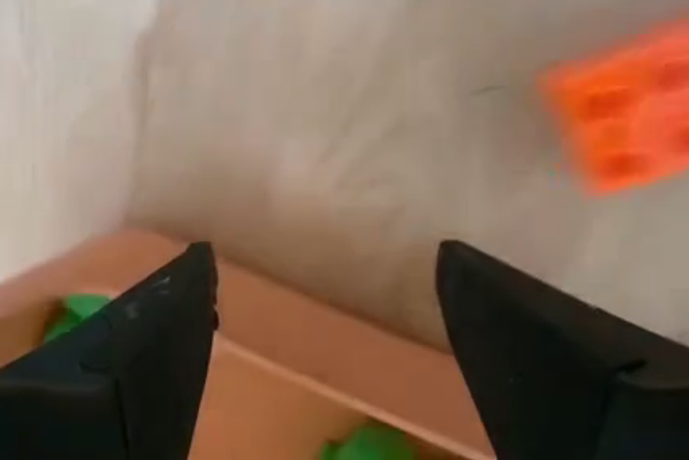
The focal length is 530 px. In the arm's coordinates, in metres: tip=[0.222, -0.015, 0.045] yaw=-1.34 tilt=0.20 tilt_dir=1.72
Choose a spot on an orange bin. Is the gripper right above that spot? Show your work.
Orange bin: at (295, 334)
Where the gripper would land: (352, 175)
Gap right in the picture ~ -0.012 m
Gap up in the picture ~ -0.039 m
Picture right, in the arm's axes = (cos(yaw), sin(yaw)) = (cos(-1.34), sin(-1.34)) = (0.229, -0.973)
Picture up, in the arm's axes = (-sin(yaw), cos(yaw)) = (0.973, 0.229)
Move = gap right * picture right + gap up * picture up = -0.012 * (0.229, -0.973) + (-0.039) * (0.973, 0.229) = (-0.041, 0.003) m
Target = tip + move = (0.222, -0.015) + (-0.041, 0.003) = (0.181, -0.012) m
Distance to move = sqrt((-0.041)**2 + 0.003**2) = 0.041 m
Lined up (within 0.02 m)? 0.041 >= 0.02, so no
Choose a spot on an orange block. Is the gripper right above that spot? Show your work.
Orange block: at (673, 106)
Where the gripper would land: (352, 175)
Gap right in the picture ~ 0.074 m
Gap up in the picture ~ 0.030 m
Picture right, in the arm's axes = (cos(yaw), sin(yaw)) = (cos(-1.34), sin(-1.34)) = (0.229, -0.973)
Picture up, in the arm's axes = (-sin(yaw), cos(yaw)) = (0.973, 0.229)
Move = gap right * picture right + gap up * picture up = 0.074 * (0.229, -0.973) + 0.030 * (0.973, 0.229) = (0.046, -0.065) m
Target = tip + move = (0.222, -0.015) + (0.046, -0.065) = (0.268, -0.080) m
Distance to move = sqrt(0.046**2 + (-0.065)**2) = 0.080 m
Lined up (within 0.02 m)? 0.080 >= 0.02, so no
